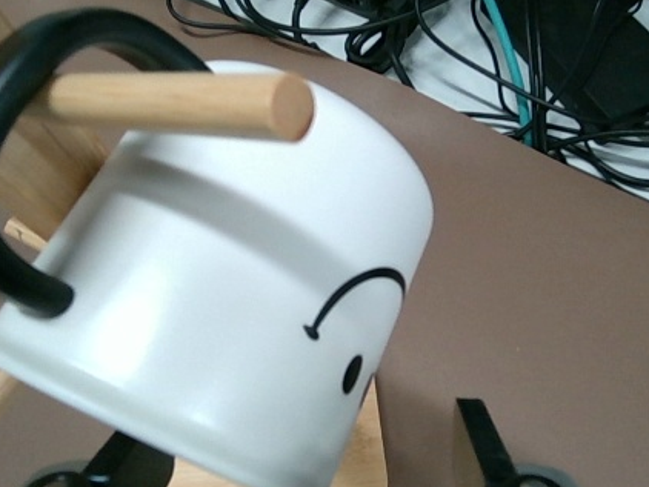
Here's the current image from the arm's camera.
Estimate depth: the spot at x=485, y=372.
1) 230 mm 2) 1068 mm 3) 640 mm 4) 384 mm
4

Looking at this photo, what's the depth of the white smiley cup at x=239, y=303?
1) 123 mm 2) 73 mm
1

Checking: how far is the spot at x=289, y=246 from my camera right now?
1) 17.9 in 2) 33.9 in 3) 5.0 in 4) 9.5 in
3

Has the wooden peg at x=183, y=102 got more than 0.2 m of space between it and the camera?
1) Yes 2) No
2

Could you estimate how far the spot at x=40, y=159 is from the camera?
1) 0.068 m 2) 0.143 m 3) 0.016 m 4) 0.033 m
2

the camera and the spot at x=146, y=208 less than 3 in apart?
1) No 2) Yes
1

